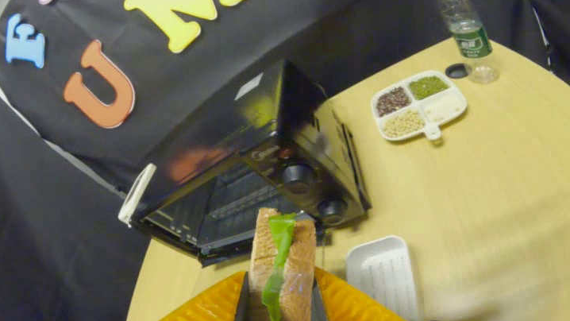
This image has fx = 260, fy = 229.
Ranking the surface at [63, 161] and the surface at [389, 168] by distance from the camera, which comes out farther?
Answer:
The more distant is the surface at [63, 161].
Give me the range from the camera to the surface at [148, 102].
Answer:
The camera is 70.1 cm from the surface at [148, 102].
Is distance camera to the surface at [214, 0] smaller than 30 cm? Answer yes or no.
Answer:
No.
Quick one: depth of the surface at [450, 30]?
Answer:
Around 28.1 cm.
